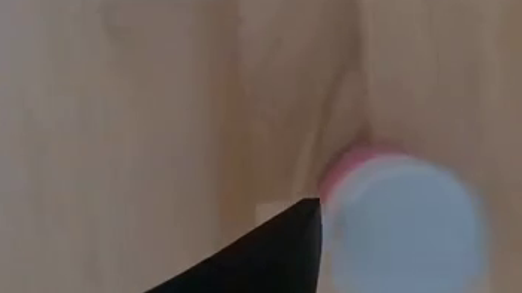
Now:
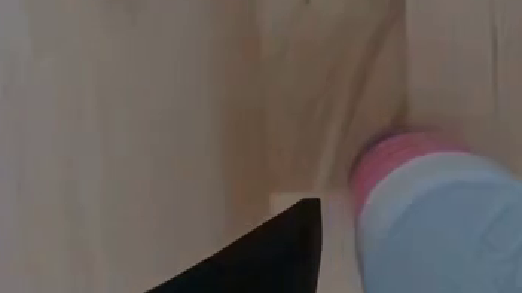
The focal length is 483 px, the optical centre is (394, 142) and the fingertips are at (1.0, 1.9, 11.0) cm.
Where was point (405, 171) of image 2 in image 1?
[370, 179]
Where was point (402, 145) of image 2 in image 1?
[365, 156]
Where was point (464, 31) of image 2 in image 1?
[414, 61]
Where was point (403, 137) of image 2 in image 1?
[365, 149]
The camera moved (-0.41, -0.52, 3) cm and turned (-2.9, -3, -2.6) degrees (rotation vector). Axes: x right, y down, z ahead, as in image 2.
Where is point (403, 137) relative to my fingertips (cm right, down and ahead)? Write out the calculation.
In image 1: (365, 149)
Lens distortion: small
Without the rotation = (365, 149) rotated by (2.9, 3, 2.6) degrees = (391, 124)
Parallax in y = 124 - 137 = -13 px
Pixels from centre = 124 - 142 = -18 px
Depth = (focal length · move down - pixels from centre · move ahead) / parallax = (483 · (-0.52) - (-18) · 3) / (-13) = (-251.16 - (-54)) / (-13) = -197.16 / (-13) = 15.2 cm
Right of the camera = (x - centre x) · depth / focal length = (403 - 394) · 15.2 / 483 = 0.3 cm
Down from the camera = (y - centre y) · depth / focal length = (137 - 142) · 15.2 / 483 = -0.2 cm
From the fingertips = (right, down, depth) - fingertips = (0.3, -0.2, 15.2) - (1.0, 1.9, 11.0) = (-0.7, -2.1, 4.2) cm
Is that point where the fingertips would close? no
